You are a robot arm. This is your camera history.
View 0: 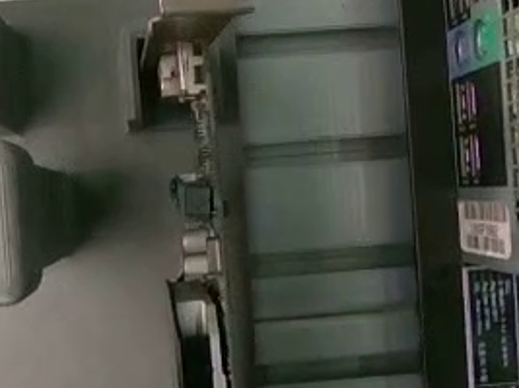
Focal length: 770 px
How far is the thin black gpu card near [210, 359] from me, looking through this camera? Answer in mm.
It's roughly 195 mm from the lens.

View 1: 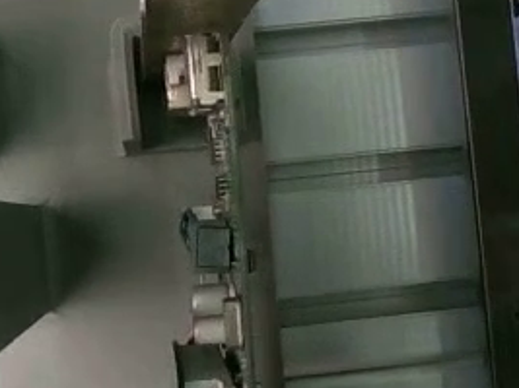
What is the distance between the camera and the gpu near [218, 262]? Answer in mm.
About 153 mm.

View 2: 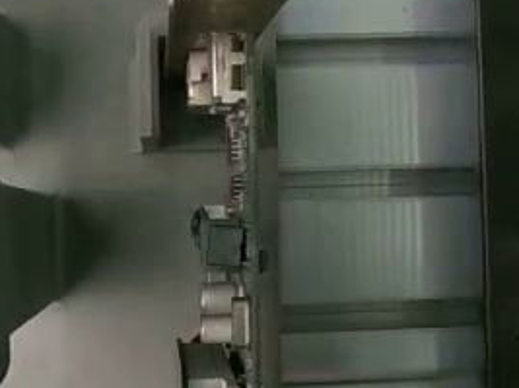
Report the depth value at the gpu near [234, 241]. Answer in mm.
It's about 153 mm away.

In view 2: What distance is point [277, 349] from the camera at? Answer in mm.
It's 226 mm away.

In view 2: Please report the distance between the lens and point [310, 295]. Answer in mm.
It's roughly 231 mm from the lens.

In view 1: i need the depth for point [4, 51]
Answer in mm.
I'd say 216 mm.

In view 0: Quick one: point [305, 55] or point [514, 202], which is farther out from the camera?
Point [305, 55], by depth.

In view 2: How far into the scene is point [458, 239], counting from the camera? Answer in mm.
235 mm or so.

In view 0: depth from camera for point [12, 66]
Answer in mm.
Somewhere near 249 mm.

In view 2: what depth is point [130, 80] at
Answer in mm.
Somewhere near 222 mm.

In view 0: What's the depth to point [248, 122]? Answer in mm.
It's about 278 mm away.

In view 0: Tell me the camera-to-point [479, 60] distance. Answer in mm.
Roughly 245 mm.

